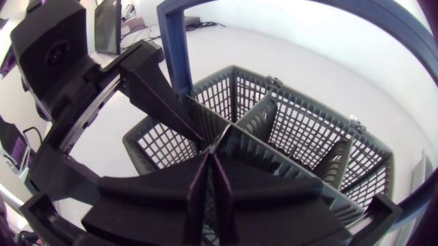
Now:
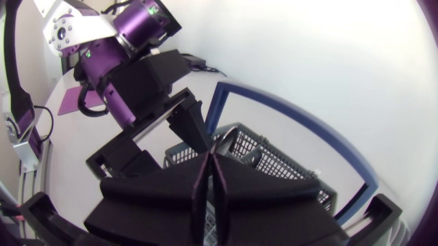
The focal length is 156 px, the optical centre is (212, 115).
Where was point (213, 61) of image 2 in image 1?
[210, 15]
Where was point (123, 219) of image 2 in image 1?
on the gripper
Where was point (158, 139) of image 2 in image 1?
hidden
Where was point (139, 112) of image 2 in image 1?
[49, 99]
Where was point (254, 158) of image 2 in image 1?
[267, 112]
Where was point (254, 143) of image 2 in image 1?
[261, 90]
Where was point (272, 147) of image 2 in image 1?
[289, 91]
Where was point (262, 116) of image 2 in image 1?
[275, 59]
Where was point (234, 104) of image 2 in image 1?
[239, 52]
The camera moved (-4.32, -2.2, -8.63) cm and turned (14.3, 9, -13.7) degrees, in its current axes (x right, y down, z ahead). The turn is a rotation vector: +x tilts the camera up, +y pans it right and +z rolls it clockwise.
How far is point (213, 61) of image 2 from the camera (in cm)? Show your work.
Match in image 1: (210, 15)
Lens distortion: too large to triangulate
Estimated depth ~ 102.6 cm
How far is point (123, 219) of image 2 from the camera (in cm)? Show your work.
Match in image 1: it moves with the camera, so can't triangulate
Estimated depth ~ 3.1 cm
